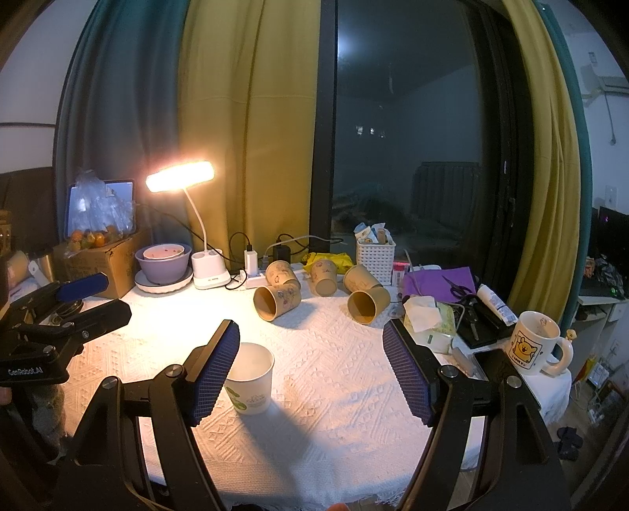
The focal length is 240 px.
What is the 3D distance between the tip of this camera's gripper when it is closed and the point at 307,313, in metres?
0.38

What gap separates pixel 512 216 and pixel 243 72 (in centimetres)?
100.3

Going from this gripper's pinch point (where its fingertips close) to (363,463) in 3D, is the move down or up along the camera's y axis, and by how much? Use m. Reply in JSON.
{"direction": "down", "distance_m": 0.193}

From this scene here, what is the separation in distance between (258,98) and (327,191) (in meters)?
0.30

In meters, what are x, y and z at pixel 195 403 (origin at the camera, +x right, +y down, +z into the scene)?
(-0.039, 0.049, 0.064)

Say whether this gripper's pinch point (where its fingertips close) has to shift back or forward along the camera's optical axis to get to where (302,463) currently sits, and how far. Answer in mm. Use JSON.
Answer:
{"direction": "forward", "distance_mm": 67}

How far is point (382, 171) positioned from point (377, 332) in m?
0.43

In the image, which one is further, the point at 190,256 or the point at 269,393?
the point at 190,256

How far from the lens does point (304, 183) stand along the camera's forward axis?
57.7cm

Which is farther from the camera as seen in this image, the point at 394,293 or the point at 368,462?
the point at 394,293

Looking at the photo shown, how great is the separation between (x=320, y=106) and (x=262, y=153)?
17.9 centimetres

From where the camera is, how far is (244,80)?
0.43 meters

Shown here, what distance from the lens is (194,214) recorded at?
1.906 ft

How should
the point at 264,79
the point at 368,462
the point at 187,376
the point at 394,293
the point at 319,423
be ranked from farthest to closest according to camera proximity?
the point at 394,293, the point at 264,79, the point at 319,423, the point at 368,462, the point at 187,376

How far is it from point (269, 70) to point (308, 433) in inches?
25.52

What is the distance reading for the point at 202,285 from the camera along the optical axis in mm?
568

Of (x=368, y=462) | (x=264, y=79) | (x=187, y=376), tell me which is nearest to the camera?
(x=187, y=376)

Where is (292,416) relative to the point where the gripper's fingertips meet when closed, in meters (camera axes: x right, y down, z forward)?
(-0.025, 0.164, 0.131)

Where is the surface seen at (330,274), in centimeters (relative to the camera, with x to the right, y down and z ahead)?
(4.4, 4.0, 57.6)

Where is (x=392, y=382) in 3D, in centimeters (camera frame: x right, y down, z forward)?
(12.0, 18.5, 31.3)

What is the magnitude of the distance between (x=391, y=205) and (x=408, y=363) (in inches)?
25.47

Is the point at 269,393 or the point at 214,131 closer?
the point at 269,393

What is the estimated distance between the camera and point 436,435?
4.6 cm

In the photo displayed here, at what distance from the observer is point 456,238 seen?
2.448ft

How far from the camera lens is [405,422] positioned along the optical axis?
240mm

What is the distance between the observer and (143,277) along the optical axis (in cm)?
54.0

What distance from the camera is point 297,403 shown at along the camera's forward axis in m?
0.28
